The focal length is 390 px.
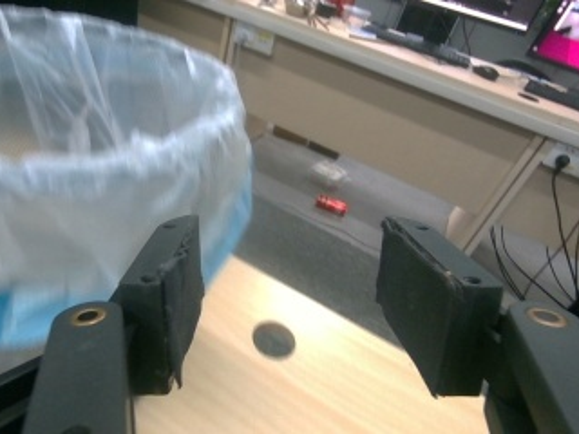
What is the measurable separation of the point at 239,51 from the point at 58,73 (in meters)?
1.403

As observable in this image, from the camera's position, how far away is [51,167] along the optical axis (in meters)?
0.140

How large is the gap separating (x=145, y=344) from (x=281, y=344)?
386 millimetres

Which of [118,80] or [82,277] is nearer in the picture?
[82,277]

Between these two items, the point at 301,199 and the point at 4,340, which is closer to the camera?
the point at 4,340

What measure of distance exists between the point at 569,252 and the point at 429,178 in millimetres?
528

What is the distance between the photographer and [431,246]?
8.6cm

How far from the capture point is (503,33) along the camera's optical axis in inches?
68.49

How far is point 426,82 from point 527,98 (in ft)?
1.098

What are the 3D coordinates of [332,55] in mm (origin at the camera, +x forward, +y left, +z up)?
(1463, -153, 595)

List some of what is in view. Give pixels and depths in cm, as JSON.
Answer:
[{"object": "blue-edged bag liner", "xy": [8, 207], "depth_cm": 13.4}]

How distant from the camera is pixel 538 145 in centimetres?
134.1

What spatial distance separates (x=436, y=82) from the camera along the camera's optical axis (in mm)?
1358

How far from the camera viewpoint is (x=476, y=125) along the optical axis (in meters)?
1.392

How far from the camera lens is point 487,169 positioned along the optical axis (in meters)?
1.446

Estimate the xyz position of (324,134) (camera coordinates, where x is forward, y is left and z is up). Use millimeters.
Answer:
(1636, -141, 338)

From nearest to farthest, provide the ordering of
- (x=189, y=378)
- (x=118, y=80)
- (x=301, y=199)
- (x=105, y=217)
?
(x=105, y=217)
(x=118, y=80)
(x=189, y=378)
(x=301, y=199)

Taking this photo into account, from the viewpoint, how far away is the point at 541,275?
1.922m
